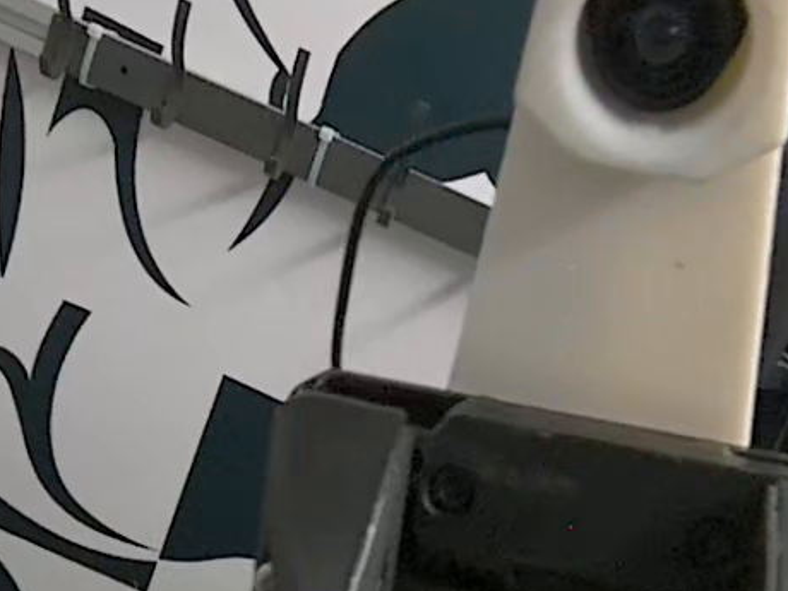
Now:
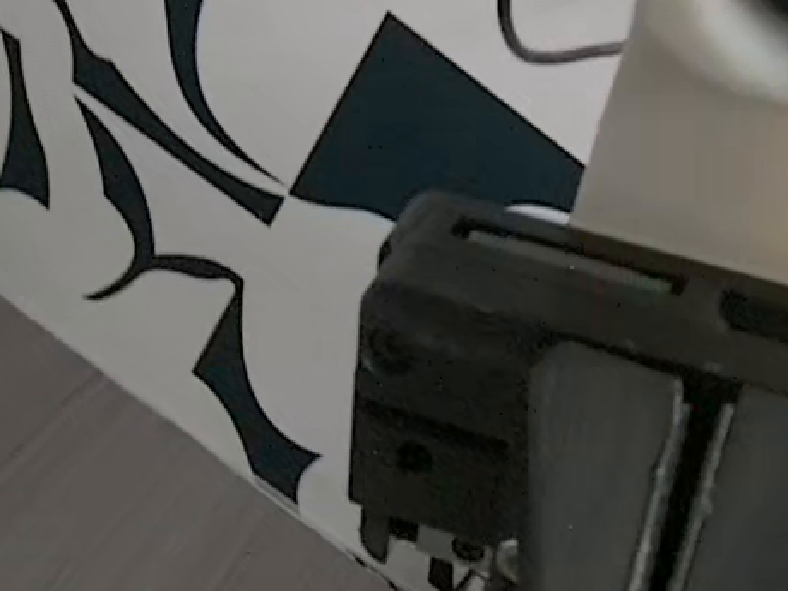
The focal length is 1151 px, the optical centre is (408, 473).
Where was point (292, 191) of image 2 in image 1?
[162, 554]
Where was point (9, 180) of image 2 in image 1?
out of view
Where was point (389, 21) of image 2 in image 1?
[226, 382]
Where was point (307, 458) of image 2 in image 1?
out of view
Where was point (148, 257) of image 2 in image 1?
out of view
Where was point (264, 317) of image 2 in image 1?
out of view
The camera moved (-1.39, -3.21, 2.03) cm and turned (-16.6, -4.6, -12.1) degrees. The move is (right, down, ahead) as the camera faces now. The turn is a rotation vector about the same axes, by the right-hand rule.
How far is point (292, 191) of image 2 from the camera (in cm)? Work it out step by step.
Match in image 1: (162, 554)
Lens distortion: small, but non-square pixels can throw off triangulation
Depth by eye ≈ 78.7 cm
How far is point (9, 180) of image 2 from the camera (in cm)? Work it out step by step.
Match in image 1: out of view, so can't triangulate
Depth by eye ≈ 83.9 cm
